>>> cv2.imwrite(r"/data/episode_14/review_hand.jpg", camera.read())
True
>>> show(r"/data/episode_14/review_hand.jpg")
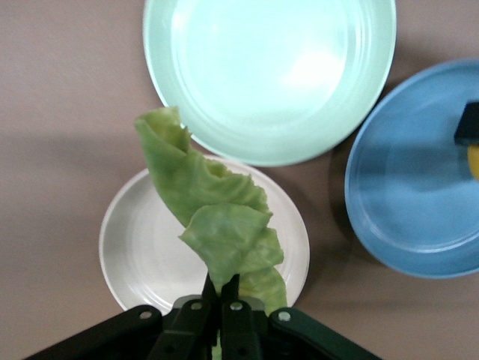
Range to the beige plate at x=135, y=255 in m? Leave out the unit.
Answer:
0.289
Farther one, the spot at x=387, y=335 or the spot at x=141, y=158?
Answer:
spot at x=387, y=335
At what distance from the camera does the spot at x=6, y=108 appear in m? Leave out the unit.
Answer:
0.263
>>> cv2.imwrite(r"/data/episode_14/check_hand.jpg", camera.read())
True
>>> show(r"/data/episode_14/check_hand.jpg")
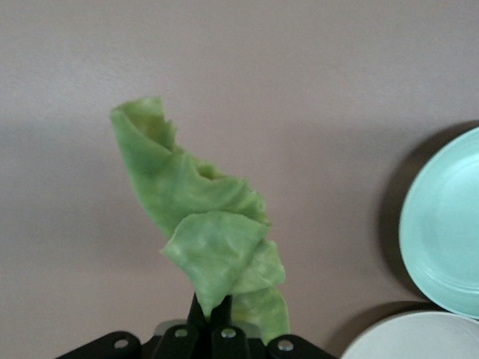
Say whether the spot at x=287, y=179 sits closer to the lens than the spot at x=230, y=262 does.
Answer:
no
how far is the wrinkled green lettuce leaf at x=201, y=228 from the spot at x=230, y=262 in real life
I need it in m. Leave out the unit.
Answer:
0.018
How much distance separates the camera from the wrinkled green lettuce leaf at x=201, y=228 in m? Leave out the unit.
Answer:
0.128
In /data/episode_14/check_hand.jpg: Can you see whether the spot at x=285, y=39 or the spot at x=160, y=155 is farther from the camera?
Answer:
spot at x=285, y=39
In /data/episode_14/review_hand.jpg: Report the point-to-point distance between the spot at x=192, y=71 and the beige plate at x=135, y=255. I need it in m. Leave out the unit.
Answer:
0.185
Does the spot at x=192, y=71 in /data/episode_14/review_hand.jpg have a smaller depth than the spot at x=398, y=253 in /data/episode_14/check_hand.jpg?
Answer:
yes
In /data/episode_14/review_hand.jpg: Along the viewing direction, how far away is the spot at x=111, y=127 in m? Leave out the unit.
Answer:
0.268
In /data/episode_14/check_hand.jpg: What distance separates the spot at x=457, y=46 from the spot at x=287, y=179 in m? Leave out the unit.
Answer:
0.196
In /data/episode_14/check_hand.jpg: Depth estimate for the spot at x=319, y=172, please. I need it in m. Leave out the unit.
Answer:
0.343
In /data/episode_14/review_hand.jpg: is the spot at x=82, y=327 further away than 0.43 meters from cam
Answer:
no
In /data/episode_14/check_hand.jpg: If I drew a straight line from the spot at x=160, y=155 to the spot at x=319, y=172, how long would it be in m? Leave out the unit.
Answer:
0.243
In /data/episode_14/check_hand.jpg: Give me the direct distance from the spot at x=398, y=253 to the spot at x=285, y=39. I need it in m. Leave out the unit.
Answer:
0.244
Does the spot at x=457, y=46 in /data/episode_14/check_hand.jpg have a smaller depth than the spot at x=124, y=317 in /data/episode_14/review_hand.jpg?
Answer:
no
